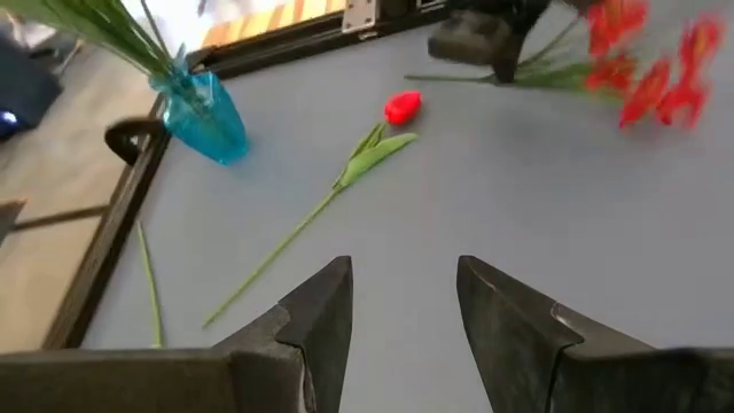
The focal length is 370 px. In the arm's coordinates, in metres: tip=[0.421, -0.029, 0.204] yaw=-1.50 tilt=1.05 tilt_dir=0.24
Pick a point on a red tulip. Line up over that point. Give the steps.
Red tulip: at (404, 103)
Where the gripper would land: (466, 410)
Offset right in the picture ≈ -0.017 m
Offset up in the picture ≈ 0.294 m
Picture right, in the arm's axes = (cos(yaw), sin(yaw)) = (cos(-1.50), sin(-1.50)) = (0.071, -0.997)
Picture up, in the arm's axes = (-sin(yaw), cos(yaw)) = (0.997, 0.071)
Move = offset right × picture right + offset up × picture up = -0.017 × (0.071, -0.997) + 0.294 × (0.997, 0.071) = (0.292, 0.038) m
Target = tip + move = (0.421, -0.029) + (0.292, 0.038) = (0.713, 0.009) m
Length of the move = √(0.292² + 0.038²) = 0.294 m
Lined up already (within 0.02 m)? 0.294 ≥ 0.02, so no
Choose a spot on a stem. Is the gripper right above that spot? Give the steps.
Stem: at (327, 200)
Where the gripper would land: (466, 410)
Offset right in the picture ≈ -0.112 m
Offset up in the picture ≈ 0.202 m
Picture right, in the arm's axes = (cos(yaw), sin(yaw)) = (cos(-1.50), sin(-1.50)) = (0.071, -0.997)
Picture up, in the arm's axes = (-sin(yaw), cos(yaw)) = (0.997, 0.071)
Move = offset right × picture right + offset up × picture up = -0.112 × (0.071, -0.997) + 0.202 × (0.997, 0.071) = (0.193, 0.126) m
Target = tip + move = (0.421, -0.029) + (0.193, 0.126) = (0.614, 0.097) m
Length of the move = √(0.193² + 0.126²) = 0.230 m
Lined up (within 0.02 m)? 0.230 ≥ 0.02, so no
